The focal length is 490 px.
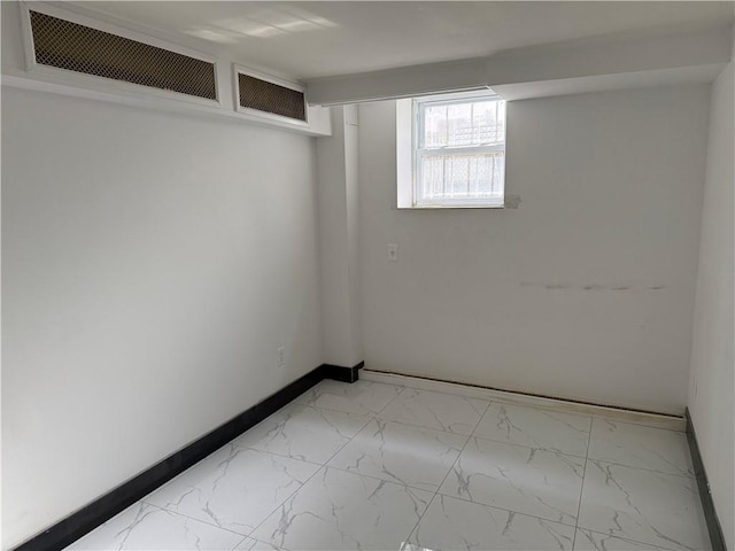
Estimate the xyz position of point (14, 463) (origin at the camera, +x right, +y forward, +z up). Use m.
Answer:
(-1.32, 1.85, -0.70)

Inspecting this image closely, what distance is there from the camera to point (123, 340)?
2.24 meters

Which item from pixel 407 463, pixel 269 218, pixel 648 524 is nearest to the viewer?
pixel 648 524

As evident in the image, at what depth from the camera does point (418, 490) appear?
239 cm

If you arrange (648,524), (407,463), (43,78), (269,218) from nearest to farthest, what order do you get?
(43,78)
(648,524)
(407,463)
(269,218)

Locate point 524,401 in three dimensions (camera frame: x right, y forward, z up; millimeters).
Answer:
(1051, 3307, -843)

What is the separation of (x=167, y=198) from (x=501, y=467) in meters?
2.18

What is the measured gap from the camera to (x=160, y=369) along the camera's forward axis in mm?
2439

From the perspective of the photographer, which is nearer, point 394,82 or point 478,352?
point 394,82

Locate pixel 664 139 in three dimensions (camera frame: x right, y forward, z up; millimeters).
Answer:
(1655, 2750, 759)

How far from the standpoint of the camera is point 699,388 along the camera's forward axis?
2477 millimetres

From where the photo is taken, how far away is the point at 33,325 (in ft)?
6.20

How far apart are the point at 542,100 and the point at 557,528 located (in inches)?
91.8

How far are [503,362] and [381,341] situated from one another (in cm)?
92

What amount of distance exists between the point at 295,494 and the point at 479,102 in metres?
2.65

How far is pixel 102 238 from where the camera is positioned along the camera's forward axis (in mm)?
2123

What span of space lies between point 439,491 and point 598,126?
2.22 metres

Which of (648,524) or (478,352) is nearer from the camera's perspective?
(648,524)

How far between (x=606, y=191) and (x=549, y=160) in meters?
0.38

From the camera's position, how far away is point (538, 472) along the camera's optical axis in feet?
8.26

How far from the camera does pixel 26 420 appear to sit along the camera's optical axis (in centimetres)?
189

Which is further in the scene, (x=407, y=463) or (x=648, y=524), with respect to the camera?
(x=407, y=463)

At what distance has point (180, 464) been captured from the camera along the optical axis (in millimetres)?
2566
